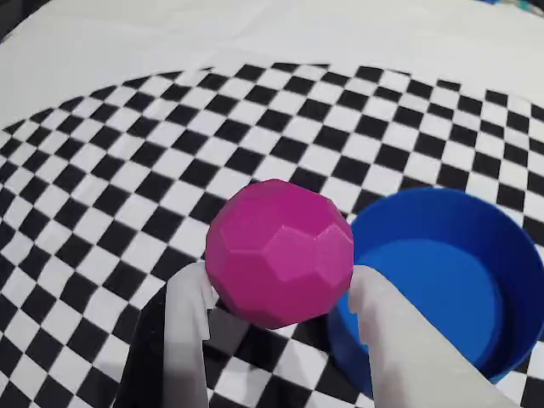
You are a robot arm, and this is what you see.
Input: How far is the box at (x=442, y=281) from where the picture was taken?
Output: around 0.229 m
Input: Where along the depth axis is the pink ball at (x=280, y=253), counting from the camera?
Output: around 0.106 m
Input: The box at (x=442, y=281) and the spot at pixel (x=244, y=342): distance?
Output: around 0.104 m
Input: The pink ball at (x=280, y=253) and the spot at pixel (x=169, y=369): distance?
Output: around 0.040 m
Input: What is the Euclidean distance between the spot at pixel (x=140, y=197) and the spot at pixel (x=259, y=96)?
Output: around 0.113 m
